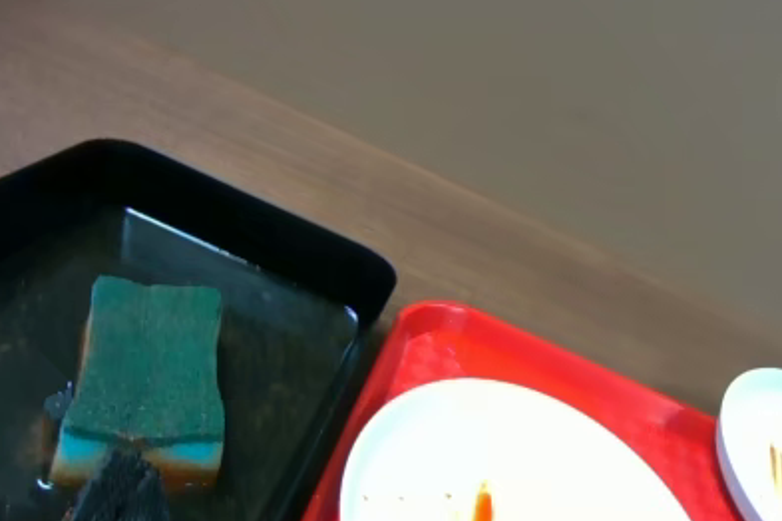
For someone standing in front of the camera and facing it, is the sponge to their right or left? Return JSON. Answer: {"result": "right"}
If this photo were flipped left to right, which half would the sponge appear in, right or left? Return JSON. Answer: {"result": "right"}
